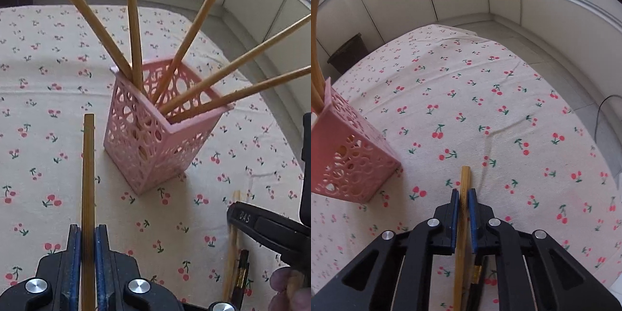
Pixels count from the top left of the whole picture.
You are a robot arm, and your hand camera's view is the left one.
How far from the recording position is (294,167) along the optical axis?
0.371m

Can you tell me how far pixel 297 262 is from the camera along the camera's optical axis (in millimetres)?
139

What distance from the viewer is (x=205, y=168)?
0.310 meters

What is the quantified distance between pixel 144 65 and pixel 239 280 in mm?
219

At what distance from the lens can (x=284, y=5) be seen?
841 millimetres

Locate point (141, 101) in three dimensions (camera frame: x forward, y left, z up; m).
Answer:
(0.196, 0.010, 0.040)

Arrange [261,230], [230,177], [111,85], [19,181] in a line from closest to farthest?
[261,230] < [19,181] < [230,177] < [111,85]

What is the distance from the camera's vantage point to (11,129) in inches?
10.23

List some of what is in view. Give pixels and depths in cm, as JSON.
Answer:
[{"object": "bamboo chopstick", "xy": [88, 184], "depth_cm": 13.2}, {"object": "pink perforated plastic holder", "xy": [161, 127], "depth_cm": 18.9}]

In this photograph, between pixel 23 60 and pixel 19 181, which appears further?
pixel 23 60

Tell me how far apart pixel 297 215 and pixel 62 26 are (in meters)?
0.447

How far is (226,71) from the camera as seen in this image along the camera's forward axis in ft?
0.700

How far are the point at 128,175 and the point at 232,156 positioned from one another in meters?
0.147

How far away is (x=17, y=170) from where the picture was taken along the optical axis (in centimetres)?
23.7

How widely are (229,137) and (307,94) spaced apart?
67.3cm

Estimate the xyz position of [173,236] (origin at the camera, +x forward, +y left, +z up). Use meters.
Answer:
(0.252, -0.019, -0.076)

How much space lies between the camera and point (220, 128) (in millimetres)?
360

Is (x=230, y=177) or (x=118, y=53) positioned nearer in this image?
(x=118, y=53)
